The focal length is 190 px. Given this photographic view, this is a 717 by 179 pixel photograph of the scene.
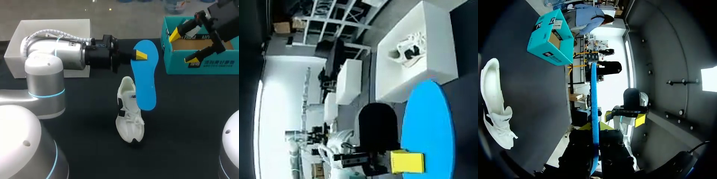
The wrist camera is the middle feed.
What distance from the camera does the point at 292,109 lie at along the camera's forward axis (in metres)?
4.593

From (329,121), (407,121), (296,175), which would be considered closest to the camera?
(407,121)

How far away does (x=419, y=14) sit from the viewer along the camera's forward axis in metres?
0.687

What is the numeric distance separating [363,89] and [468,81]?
3.520 feet

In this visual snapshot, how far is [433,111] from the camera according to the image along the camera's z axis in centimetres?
17.8

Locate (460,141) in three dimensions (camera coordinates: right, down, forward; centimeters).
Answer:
(32.3, 16.3, 52.4)

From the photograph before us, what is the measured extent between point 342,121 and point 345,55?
2.333 metres

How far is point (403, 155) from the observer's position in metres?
0.193

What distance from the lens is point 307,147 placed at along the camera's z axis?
4143mm

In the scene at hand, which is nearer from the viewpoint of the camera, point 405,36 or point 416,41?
point 416,41

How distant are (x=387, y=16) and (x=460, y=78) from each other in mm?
3233

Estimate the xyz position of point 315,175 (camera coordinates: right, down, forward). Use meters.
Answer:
(-1.135, 1.861, 4.075)

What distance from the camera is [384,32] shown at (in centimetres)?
343.6

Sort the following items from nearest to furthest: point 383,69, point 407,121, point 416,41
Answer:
point 407,121 < point 416,41 < point 383,69

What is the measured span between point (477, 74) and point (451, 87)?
0.120 m

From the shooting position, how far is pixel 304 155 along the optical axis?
414.0 cm

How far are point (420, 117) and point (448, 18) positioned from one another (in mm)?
628

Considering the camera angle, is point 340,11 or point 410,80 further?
point 340,11

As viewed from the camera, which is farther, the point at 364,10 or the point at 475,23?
the point at 364,10

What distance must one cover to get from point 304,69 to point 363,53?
1711 mm

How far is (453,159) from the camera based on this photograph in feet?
0.471

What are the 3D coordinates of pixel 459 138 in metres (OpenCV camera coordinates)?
(0.322, 0.155, 0.530)

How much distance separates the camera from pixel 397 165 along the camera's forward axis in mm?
195
